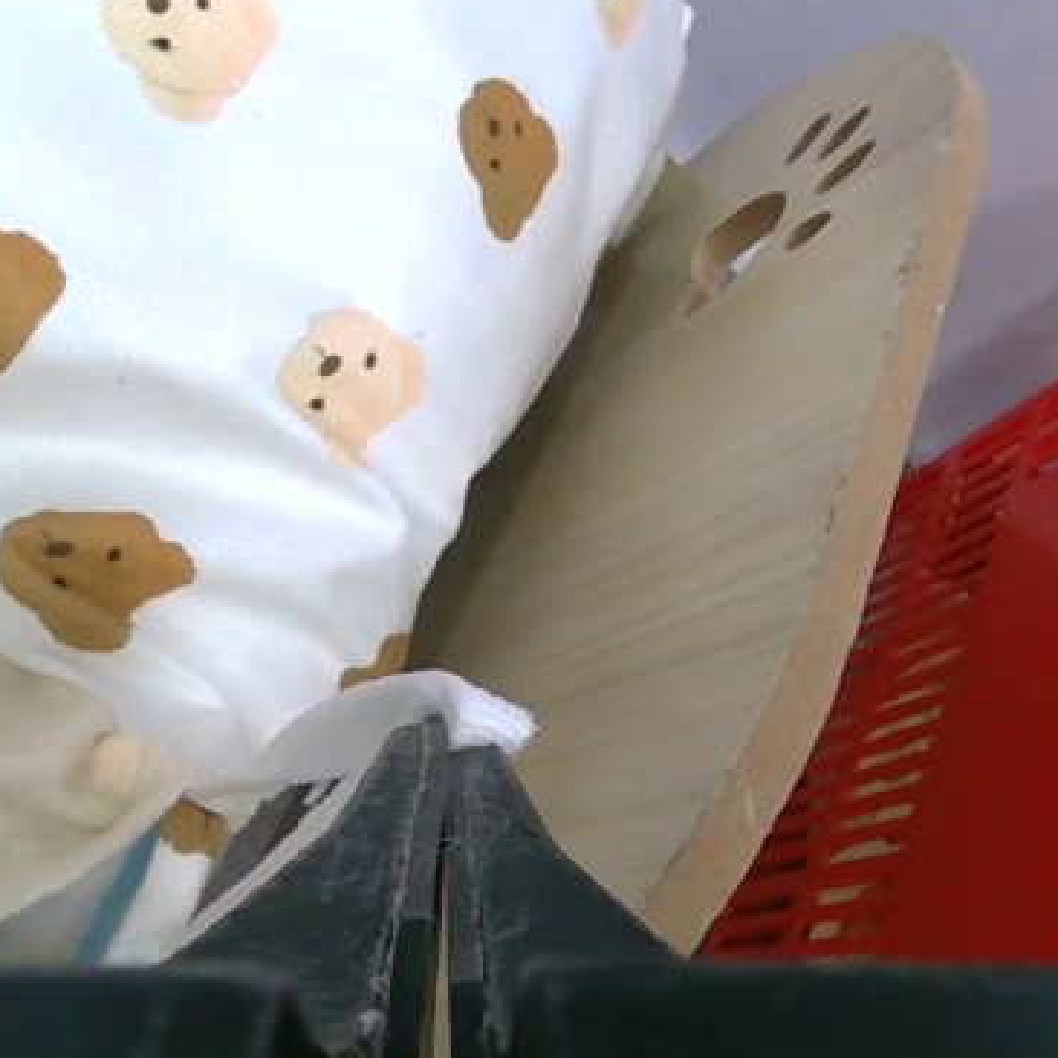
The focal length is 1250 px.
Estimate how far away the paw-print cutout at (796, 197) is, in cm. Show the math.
Actual span ≈ 7.0 cm
Opposite edges: (688, 313), (866, 124)
Span in the image = √((866 - 688)² + (313 - 124)²) = 260 px
Distance from the camera = focal length × actual span / span in the image = 1250 × 7.0 / 260 = 33.7 cm
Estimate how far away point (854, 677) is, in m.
0.54
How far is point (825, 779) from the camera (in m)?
0.51
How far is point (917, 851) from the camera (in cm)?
42.8
